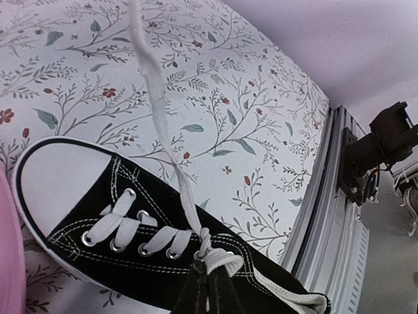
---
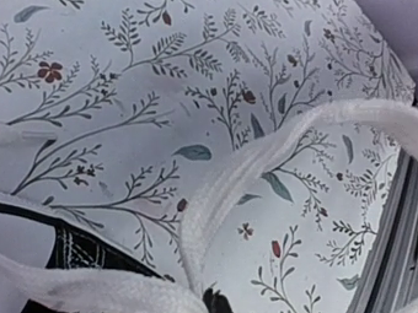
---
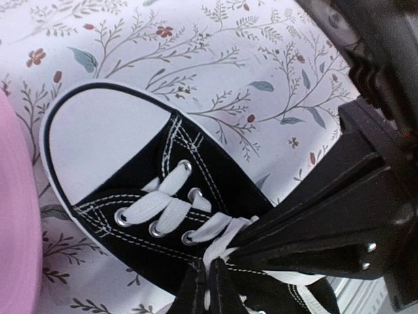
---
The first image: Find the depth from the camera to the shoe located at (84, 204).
4.5 in.
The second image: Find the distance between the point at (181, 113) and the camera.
9.9 in.
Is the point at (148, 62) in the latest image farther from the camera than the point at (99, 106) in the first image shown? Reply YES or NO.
NO.
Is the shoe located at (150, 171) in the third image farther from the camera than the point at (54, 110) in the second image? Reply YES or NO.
NO.
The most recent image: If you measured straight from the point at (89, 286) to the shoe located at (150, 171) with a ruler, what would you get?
3.4 in.
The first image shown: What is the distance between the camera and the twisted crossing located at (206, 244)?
4.9 in.
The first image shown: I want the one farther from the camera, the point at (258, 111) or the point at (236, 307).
The point at (258, 111).
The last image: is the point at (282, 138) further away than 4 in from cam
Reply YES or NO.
YES.
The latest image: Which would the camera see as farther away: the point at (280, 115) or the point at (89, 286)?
The point at (280, 115).
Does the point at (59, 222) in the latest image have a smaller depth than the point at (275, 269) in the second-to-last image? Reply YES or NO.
YES.
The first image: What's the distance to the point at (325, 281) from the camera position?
8.6 in.
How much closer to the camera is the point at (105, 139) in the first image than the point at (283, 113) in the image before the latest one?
5.3 in.
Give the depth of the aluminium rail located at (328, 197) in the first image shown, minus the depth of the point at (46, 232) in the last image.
7.4 in.
